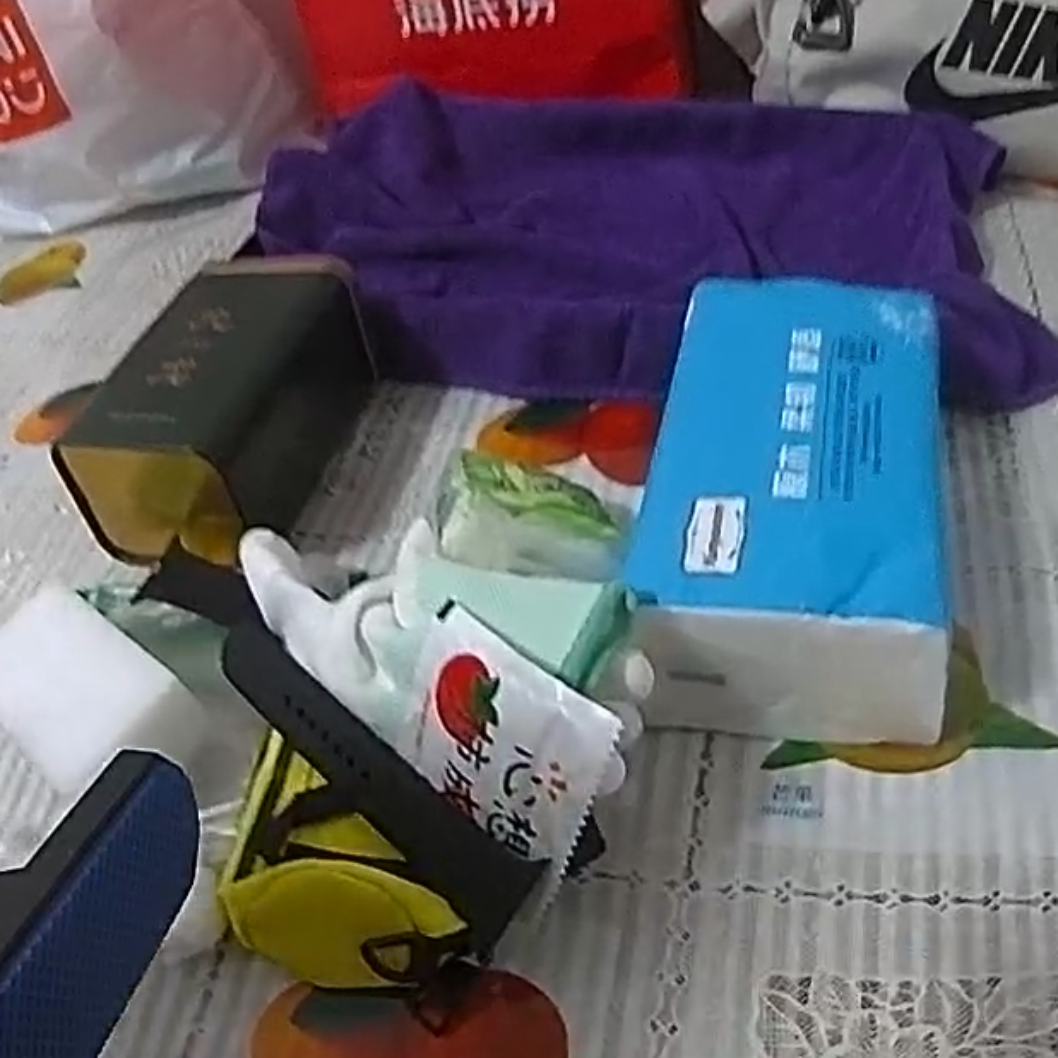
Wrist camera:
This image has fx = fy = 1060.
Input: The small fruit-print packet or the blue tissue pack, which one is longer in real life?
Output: blue tissue pack
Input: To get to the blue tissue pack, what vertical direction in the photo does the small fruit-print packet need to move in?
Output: up
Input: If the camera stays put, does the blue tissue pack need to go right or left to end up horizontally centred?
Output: left
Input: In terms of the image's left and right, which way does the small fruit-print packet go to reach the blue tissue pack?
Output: right
